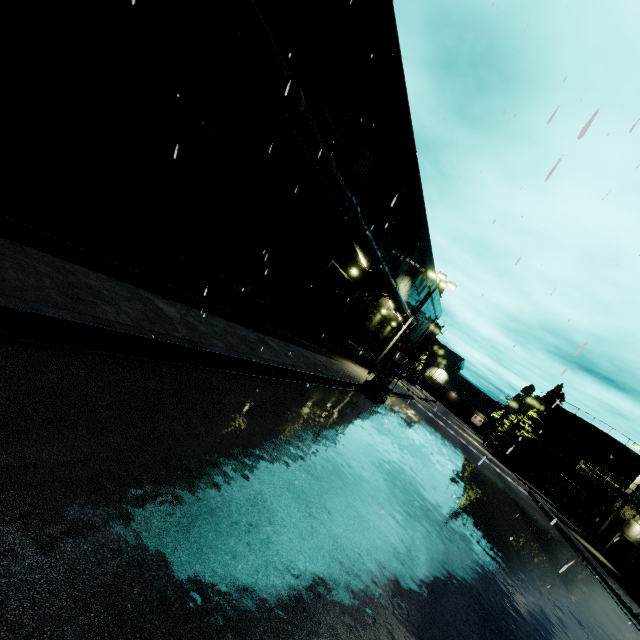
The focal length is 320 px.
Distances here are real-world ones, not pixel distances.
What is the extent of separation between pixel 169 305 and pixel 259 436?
430 cm

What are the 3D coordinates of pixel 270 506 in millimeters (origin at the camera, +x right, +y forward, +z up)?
(-699, 4516, -2632)

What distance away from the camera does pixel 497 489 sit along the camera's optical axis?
69.6 feet

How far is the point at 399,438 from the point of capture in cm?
1436

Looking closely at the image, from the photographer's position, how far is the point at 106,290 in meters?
6.41

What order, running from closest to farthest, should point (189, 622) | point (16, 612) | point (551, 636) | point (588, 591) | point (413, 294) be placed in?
point (16, 612) < point (189, 622) < point (551, 636) < point (588, 591) < point (413, 294)

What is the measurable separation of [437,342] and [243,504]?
7760 cm

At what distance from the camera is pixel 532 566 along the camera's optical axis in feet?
35.6

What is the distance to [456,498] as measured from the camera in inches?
469

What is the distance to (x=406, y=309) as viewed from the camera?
25.4 metres

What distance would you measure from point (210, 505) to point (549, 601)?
35.5 ft

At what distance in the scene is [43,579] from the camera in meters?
2.24

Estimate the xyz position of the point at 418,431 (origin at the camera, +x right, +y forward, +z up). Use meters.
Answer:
(6.15, 19.98, -6.96)

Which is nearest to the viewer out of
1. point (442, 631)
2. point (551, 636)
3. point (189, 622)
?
point (189, 622)

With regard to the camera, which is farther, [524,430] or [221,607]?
[524,430]

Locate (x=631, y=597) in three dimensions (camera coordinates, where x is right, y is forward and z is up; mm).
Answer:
(17218, 17688, -15338)

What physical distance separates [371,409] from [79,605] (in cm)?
1447

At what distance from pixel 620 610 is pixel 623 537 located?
1692 cm

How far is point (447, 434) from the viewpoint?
30812 mm

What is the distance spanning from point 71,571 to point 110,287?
5579mm

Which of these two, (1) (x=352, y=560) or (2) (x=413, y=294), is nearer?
(1) (x=352, y=560)

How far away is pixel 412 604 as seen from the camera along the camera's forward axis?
15.6ft

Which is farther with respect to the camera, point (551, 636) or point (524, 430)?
point (524, 430)
